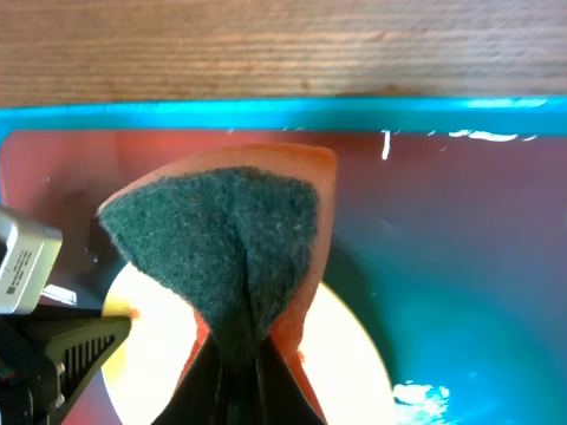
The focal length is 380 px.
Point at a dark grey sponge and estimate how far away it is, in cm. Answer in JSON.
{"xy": [213, 229], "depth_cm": 8.3}
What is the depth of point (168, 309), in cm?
25.3
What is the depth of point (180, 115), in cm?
21.8
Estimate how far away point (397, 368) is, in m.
0.204
